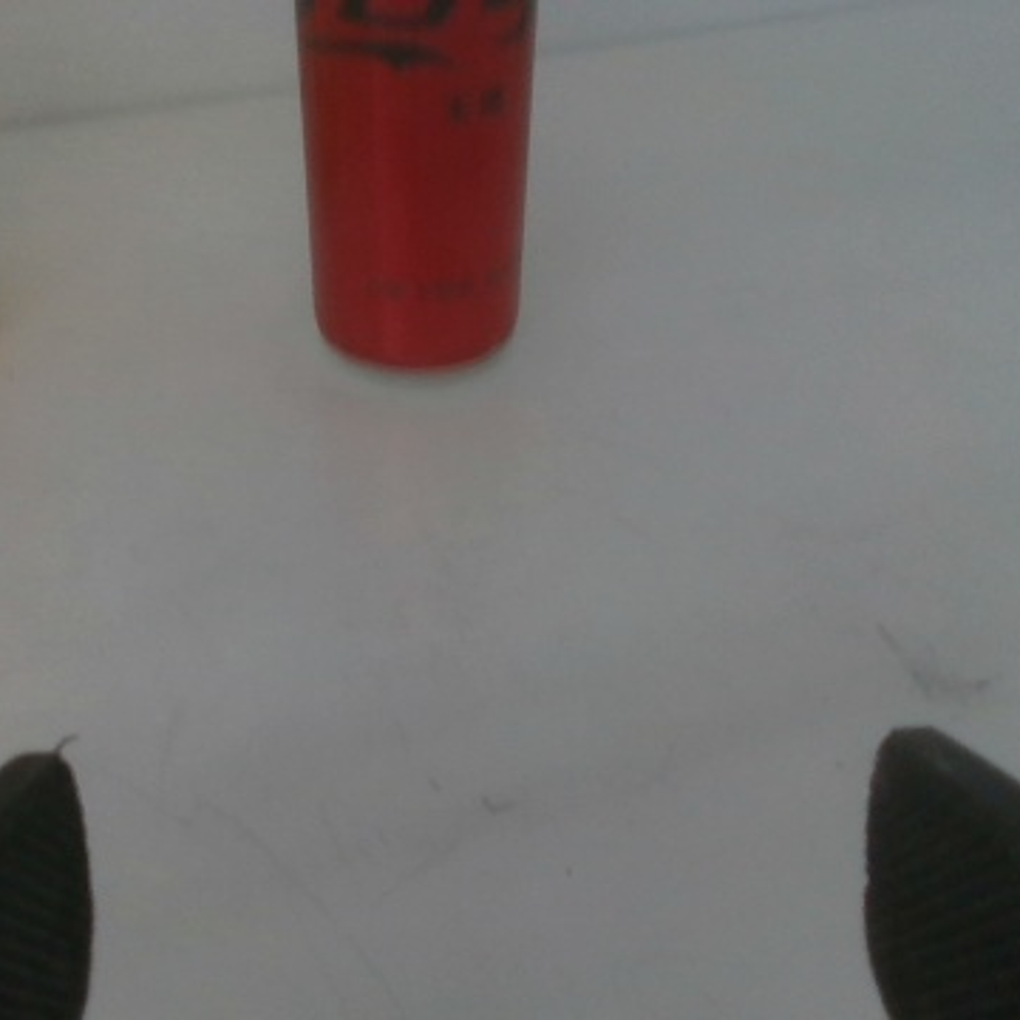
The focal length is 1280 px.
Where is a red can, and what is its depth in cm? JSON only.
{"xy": [417, 66], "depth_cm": 28.2}
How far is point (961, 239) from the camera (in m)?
0.431
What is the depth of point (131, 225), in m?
0.421
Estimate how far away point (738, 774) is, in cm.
24.1
